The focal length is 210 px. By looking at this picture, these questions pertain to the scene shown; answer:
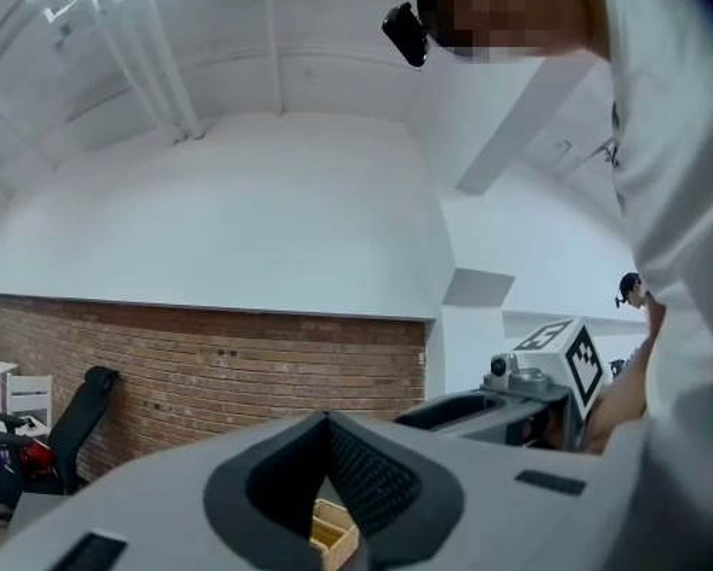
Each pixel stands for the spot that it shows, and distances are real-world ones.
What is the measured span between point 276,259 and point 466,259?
0.916 m

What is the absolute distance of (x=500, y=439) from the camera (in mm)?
122

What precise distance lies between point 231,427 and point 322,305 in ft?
2.639

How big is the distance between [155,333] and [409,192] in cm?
176.5

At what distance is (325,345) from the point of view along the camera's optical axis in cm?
107.5

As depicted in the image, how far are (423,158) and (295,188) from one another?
0.960 m

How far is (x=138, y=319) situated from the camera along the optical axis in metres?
0.884

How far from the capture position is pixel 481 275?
101.1 cm

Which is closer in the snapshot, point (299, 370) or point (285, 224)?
point (299, 370)

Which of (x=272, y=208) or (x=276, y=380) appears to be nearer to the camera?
(x=276, y=380)

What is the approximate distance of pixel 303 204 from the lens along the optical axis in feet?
3.812

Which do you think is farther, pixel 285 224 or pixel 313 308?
pixel 285 224

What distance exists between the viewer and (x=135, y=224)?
3.039 ft

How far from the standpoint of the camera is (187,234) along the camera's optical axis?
3.192 ft

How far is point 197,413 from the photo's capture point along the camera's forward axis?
32.27 inches

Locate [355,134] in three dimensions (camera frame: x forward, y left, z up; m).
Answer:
(1.460, -0.020, 1.128)

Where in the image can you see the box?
(336, 530)

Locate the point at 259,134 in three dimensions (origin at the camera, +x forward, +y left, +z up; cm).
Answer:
(131.3, 66.1, 112.6)
